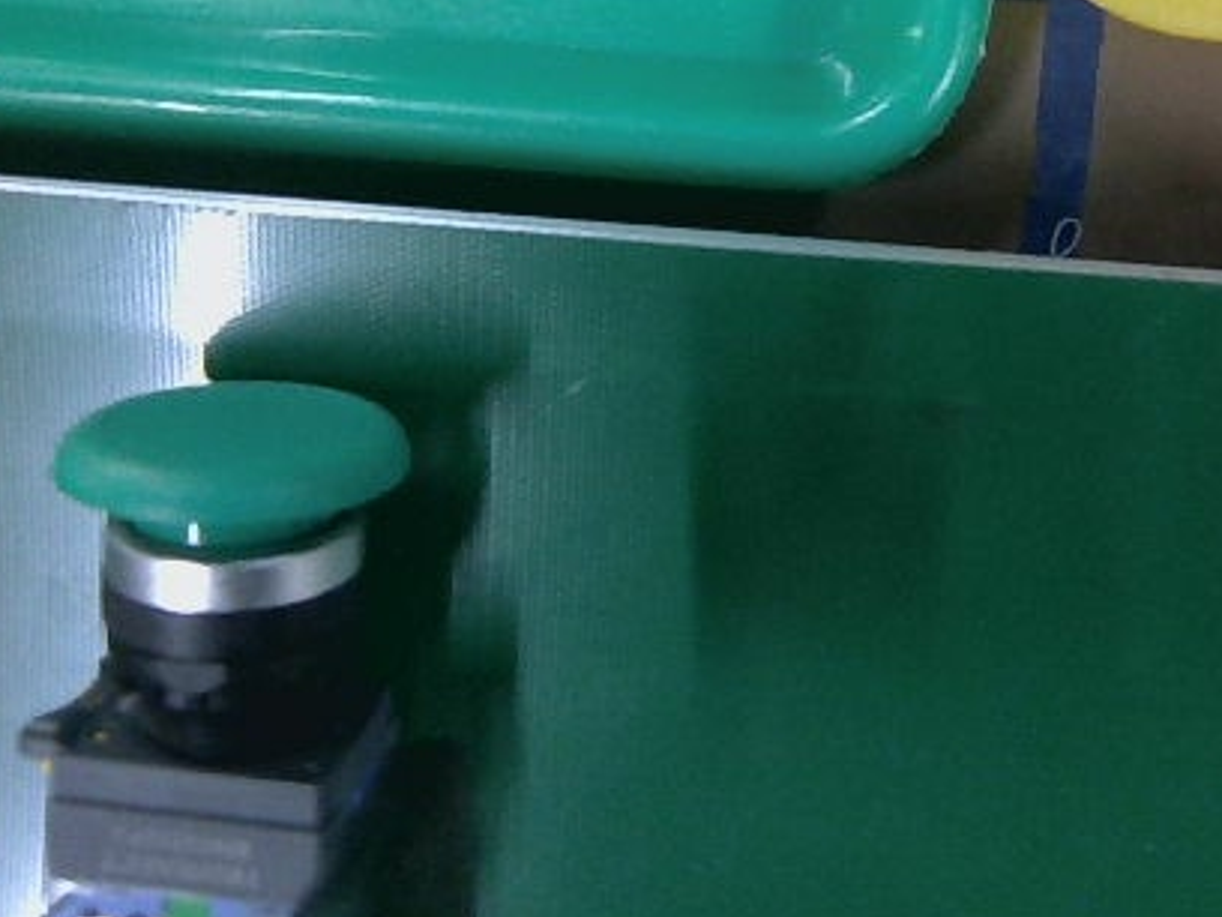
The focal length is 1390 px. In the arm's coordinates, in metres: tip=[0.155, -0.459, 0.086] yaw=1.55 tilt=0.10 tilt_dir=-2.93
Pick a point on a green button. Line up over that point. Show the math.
Green button: at (229, 462)
Spot straight below the gripper: (874, 703)
Error right in the image ≈ -0.073 m
Error up in the image ≈ 0.036 m
Image right, in the arm's axes = (cos(yaw), sin(yaw)) = (cos(1.55), sin(1.55)) = (0.021, 1.000)
Image up, in the arm's axes = (-sin(yaw), cos(yaw)) = (-1.000, 0.021)
Move = error right × image right + error up × image up = -0.073 × (0.021, 1.000) + 0.036 × (-1.000, 0.021) = (-0.038, -0.072) m
Goal = tip + move = (0.155, -0.459) + (-0.038, -0.072) = (0.117, -0.531) m
Length of the move = √((-0.038)² + (-0.072)²) = 0.081 m
Lined up to begin with (within 0.02 m)? 0.081 ≥ 0.02, so no
